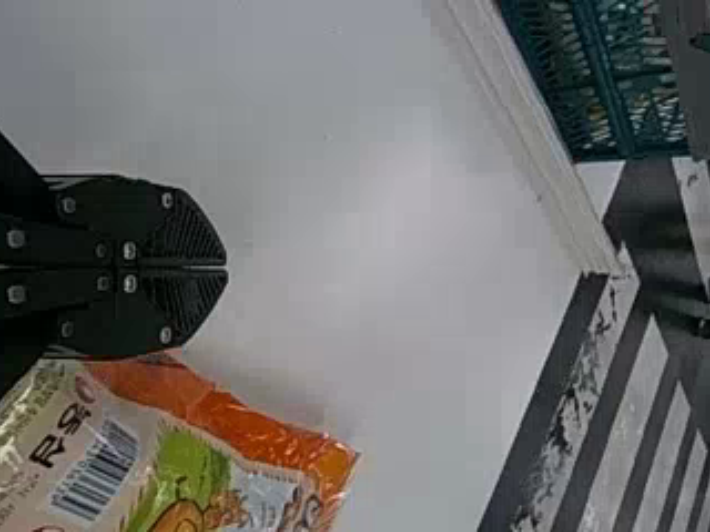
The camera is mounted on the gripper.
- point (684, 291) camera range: 336 centimeters
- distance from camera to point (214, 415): 24 centimeters
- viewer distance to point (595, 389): 246 centimeters
